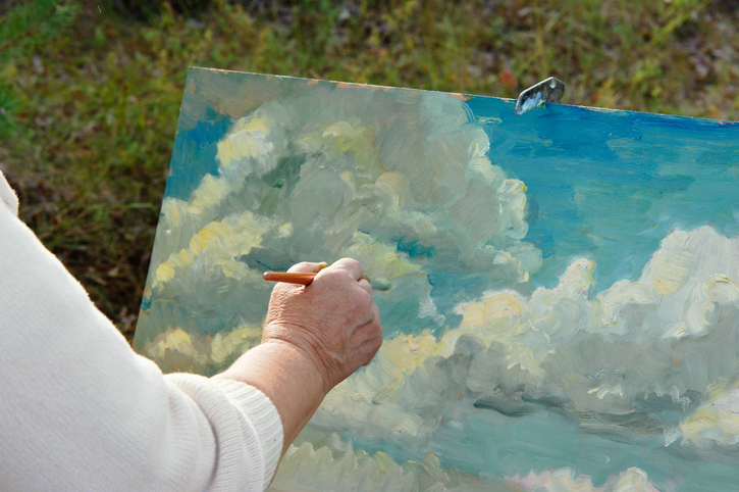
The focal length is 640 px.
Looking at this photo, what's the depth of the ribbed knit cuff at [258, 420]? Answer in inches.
21.1 inches.
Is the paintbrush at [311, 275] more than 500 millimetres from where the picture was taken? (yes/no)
Yes.
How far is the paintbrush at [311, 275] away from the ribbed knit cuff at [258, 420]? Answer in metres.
0.192 metres.
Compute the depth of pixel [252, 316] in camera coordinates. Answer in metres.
0.802 metres.
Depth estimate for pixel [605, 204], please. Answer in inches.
28.0 inches.
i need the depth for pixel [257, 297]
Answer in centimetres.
80.3 centimetres.
